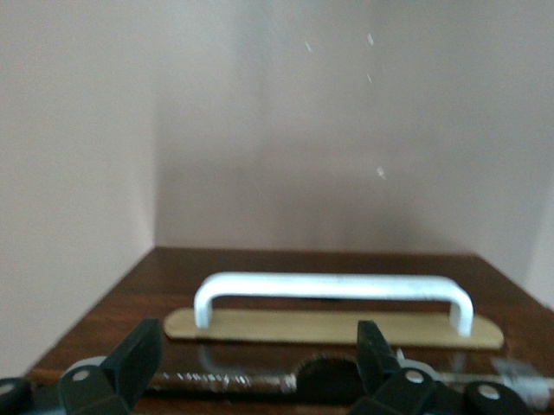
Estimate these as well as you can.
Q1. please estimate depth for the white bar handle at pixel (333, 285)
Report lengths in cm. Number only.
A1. 20.6

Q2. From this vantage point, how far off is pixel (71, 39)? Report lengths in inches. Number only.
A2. 11.9

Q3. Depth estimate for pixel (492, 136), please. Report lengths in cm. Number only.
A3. 31.7

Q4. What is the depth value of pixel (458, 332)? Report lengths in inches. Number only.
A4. 8.1

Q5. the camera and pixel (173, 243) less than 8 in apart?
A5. nope

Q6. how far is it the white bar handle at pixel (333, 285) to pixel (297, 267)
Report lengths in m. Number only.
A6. 0.114

